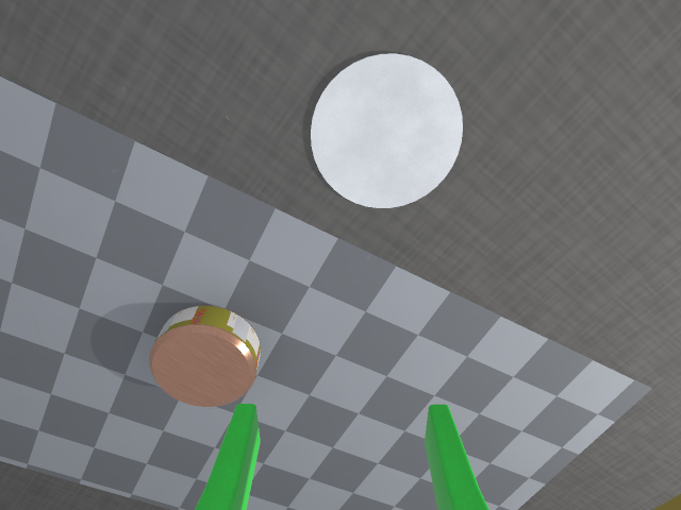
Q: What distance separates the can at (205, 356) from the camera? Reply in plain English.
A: Maybe 13.6 inches.
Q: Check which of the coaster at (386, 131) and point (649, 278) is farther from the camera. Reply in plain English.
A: Point (649, 278), it's more distant.
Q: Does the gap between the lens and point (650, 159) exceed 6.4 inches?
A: Yes
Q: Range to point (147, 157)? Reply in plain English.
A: 12.2 inches or so.
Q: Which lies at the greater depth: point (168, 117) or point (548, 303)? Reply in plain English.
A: Point (548, 303) is farther.
